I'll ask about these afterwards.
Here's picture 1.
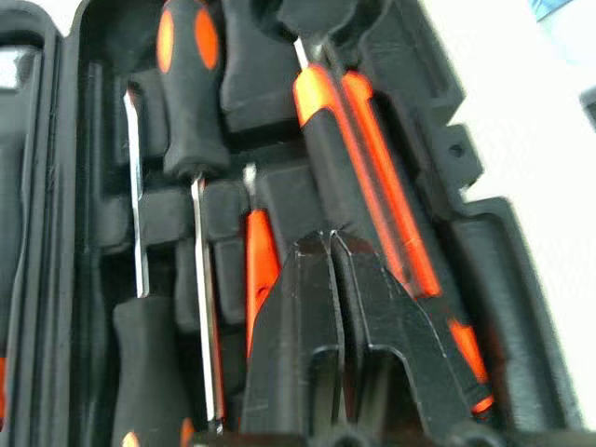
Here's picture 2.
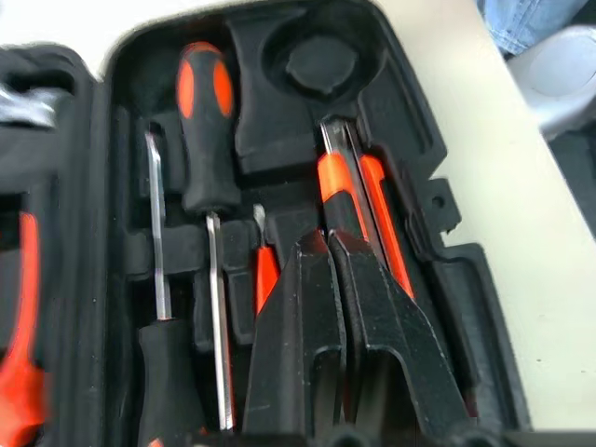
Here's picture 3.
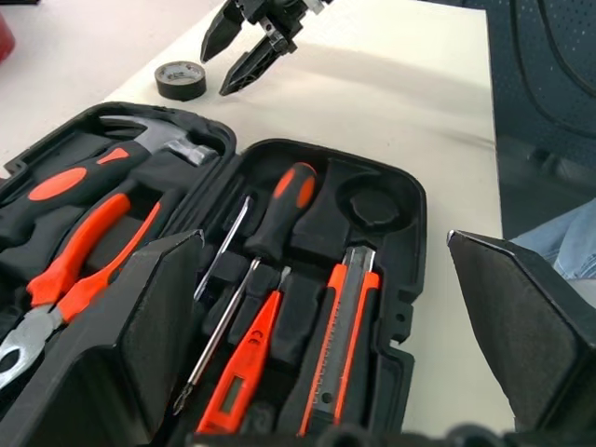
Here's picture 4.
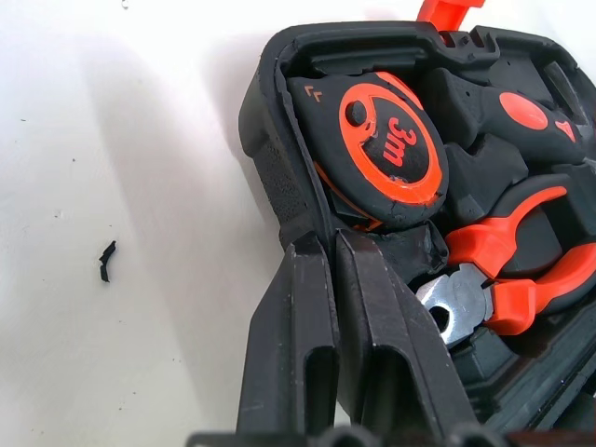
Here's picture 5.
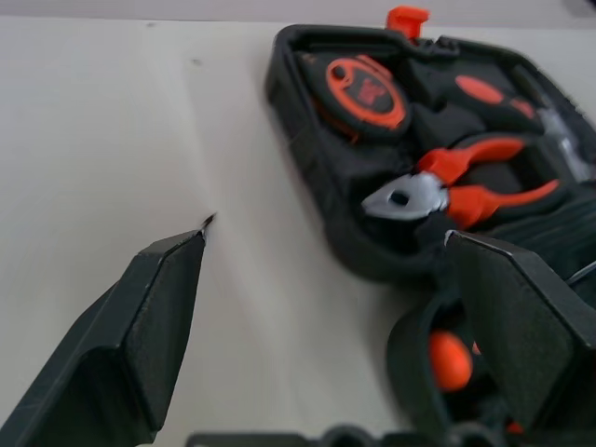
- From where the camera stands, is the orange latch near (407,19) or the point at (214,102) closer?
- The point at (214,102)
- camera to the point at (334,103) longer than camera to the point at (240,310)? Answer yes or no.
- Yes
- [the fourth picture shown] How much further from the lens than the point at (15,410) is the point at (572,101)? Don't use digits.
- Five inches
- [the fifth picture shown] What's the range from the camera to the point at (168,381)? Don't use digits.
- Three inches
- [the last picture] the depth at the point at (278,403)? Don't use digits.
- Five inches
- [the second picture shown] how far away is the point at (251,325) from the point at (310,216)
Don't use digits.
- Two inches
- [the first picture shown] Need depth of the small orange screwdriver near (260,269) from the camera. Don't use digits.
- Five inches
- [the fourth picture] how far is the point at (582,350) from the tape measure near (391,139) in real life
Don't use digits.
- Four inches
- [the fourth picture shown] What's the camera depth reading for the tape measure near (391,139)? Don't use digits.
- Five inches
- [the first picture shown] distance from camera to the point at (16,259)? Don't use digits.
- Five inches
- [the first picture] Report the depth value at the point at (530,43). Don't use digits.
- Six inches
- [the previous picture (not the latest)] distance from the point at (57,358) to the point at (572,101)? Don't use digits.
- Eleven inches
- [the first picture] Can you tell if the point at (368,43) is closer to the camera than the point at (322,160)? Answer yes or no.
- No
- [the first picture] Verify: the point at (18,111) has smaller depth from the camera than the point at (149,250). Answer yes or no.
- No
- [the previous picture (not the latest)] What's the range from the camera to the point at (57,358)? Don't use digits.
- Four inches
